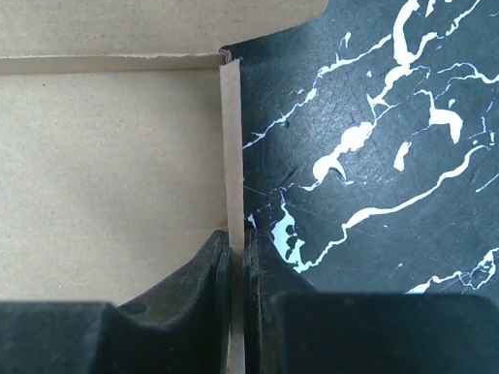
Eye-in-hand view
Question: Is the gripper positioned right of where the lid at pixel [20, 6] is?
1. No 2. Yes
Answer: 2.

Question: For the box at pixel [96, 108], the stationary target, which direction must the lid at pixel [20, 6] be moved horizontally in the image?
1. right 2. left
Answer: 1.

Question: Judging by the image, which way, down or up, should the lid at pixel [20, 6] go to reach the box at pixel [96, 108]?
1. down 2. up
Answer: 1.

